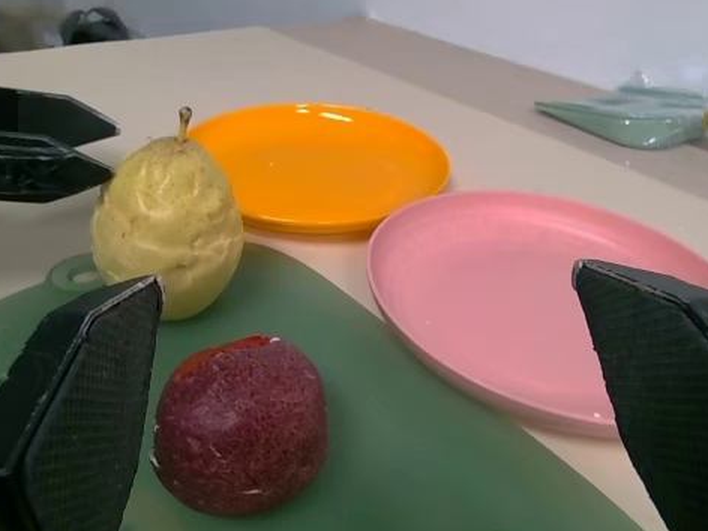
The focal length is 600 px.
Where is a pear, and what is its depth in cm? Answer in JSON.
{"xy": [165, 219], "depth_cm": 24.1}
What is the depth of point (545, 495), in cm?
21.4
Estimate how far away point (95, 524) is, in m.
0.070
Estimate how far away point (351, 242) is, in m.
0.356
